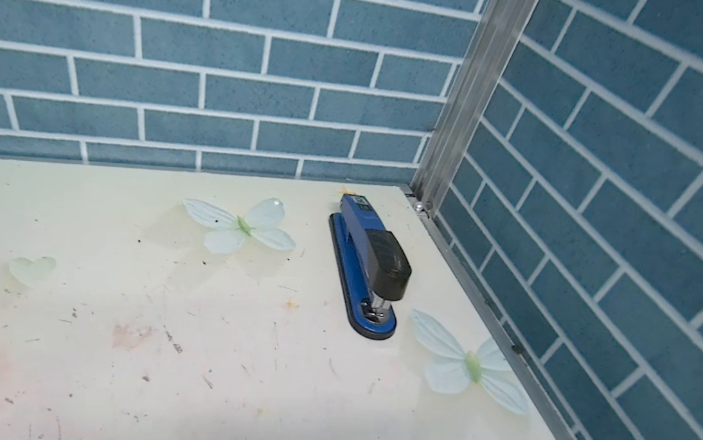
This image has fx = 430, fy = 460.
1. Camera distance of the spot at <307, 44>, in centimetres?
48.3 cm.
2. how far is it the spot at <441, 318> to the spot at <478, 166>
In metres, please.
0.219 m.
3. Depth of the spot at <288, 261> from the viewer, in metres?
0.404 m.
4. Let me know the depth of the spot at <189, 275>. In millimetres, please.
352 mm.
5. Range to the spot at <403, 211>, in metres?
0.531 m.
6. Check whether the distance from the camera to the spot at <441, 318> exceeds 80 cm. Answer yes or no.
No.
